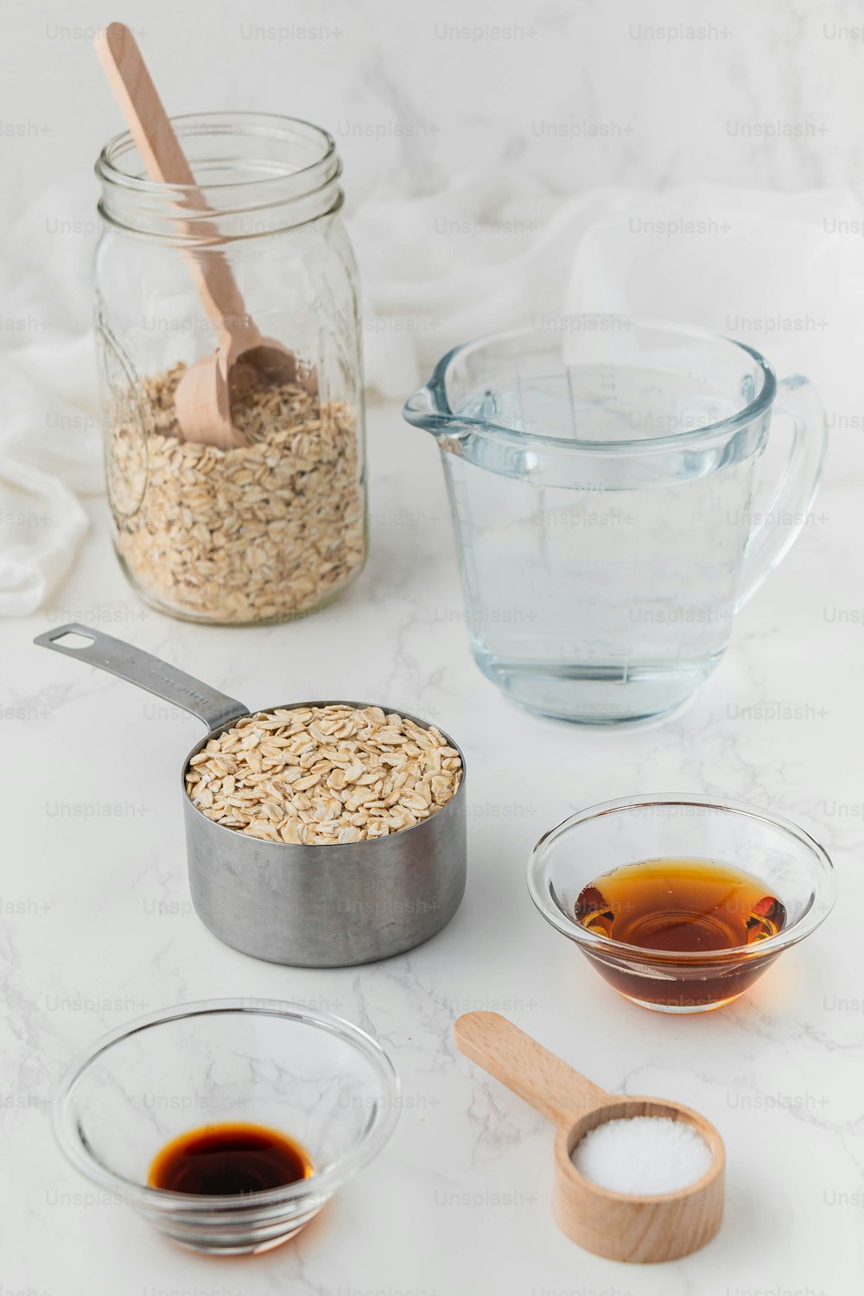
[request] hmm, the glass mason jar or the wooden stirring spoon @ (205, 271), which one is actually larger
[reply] the glass mason jar
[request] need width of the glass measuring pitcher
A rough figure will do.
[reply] 0.13 m
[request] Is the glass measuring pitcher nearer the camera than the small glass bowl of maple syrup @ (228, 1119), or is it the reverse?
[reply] the small glass bowl of maple syrup
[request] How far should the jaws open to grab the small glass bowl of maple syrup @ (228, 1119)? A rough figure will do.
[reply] 0.09 m
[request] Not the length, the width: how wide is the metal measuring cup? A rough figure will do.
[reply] 0.08 m
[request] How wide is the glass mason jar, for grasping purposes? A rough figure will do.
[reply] 0.09 m
